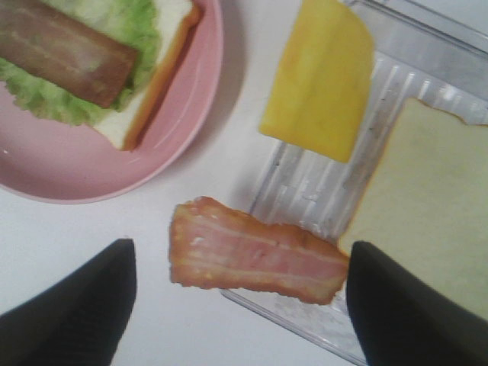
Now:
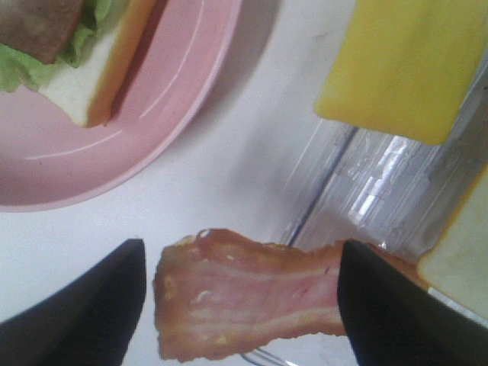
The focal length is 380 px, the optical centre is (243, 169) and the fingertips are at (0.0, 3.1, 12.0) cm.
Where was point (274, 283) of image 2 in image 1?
[241, 239]
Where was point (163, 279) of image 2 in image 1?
[175, 226]
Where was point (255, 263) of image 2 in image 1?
[229, 222]
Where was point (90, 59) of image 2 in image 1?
[128, 107]
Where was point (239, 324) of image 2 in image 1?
[219, 266]
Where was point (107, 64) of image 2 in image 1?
[138, 110]
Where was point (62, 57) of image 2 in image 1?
[111, 106]
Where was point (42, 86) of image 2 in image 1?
[95, 124]
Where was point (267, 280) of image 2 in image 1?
[236, 236]
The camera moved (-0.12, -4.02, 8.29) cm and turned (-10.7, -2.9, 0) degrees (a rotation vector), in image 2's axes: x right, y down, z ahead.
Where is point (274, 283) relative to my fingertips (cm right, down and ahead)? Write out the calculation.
In image 1: (241, 239)
Lens distortion: small
With the camera's turn undone = (241, 239) rotated by (10.7, 2.9, 0) degrees = (260, 167)
Parallax in y = 167 - 283 = -116 px
Pixels from centre = 167 - 169 = -2 px
Depth = (focal length * move down - pixels from centre * move ahead) / parallax = (380 * (-4.02) - (-2) * 8.29) / (-116) = (-1527.6 - (-16.58)) / (-116) = -1511.02 / (-116) = 13.0 cm
Right of the camera = (x - centre x) * depth / focal length = (274 - 243) * 13.0 / 380 = 1.1 cm
Down from the camera = (y - centre y) * depth / focal length = (283 - 169) * 13.0 / 380 = 3.9 cm
From the fingertips = (right, down, depth) - fingertips = (1.1, 3.9, 13.0) - (0.0, 3.1, 12.0) = (1.1, 0.8, 1.0) cm
Would closing now pinch that exact spot? maybe
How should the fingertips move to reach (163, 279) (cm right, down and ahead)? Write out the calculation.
In image 1: (175, 226)
Lens distortion: small
With the camera's turn undone = (175, 226) rotated by (10.7, 2.9, 0) degrees = (195, 154)
Parallax in y = 154 - 279 = -125 px
Pixels from centre = 154 - 169 = -15 px
Depth = (focal length * move down - pixels from centre * move ahead) / parallax = (380 * (-4.02) - (-15) * 8.29) / (-125) = (-1527.6 - (-124.35)) / (-125) = -1403.25 / (-125) = 11.2 cm
Right of the camera = (x - centre x) * depth / focal length = (163 - 243) * 11.2 / 380 = -2.4 cm
Down from the camera = (y - centre y) * depth / focal length = (279 - 169) * 11.2 / 380 = 3.2 cm
From the fingertips = (right, down, depth) - fingertips = (-2.4, 3.2, 11.2) - (0.0, 3.1, 12.0) = (-2.4, 0.1, -0.8) cm
Would closing now pinch that exact spot? maybe
